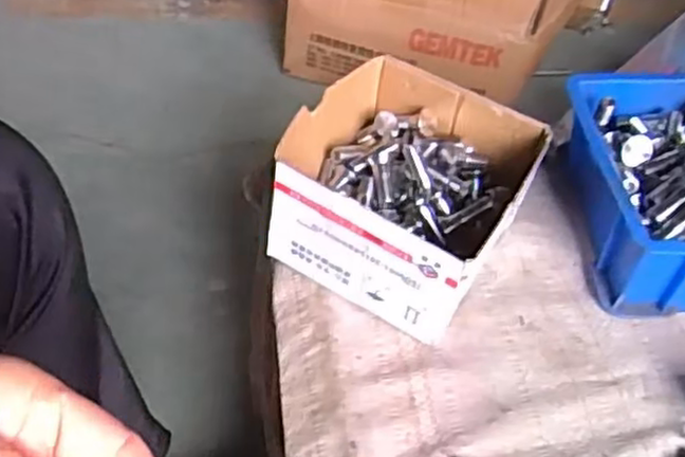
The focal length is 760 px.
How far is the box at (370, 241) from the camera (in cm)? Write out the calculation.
Edges: (453, 83), (335, 294)
Physical size ≈ 16.1 cm
Size in the image = √((453 − 335)² + (294 − 83)²) = 242 px
Depth = focal length × physical size ÷ size in the image = 760 × 16.1 ÷ 242 = 50.6 cm
